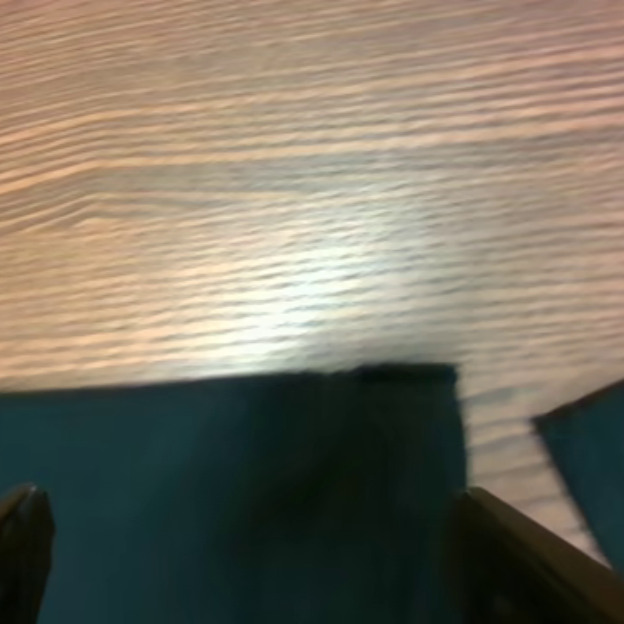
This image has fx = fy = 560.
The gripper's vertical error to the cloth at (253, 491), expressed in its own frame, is 0.076m down.
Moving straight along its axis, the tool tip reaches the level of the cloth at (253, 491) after 0.090m.
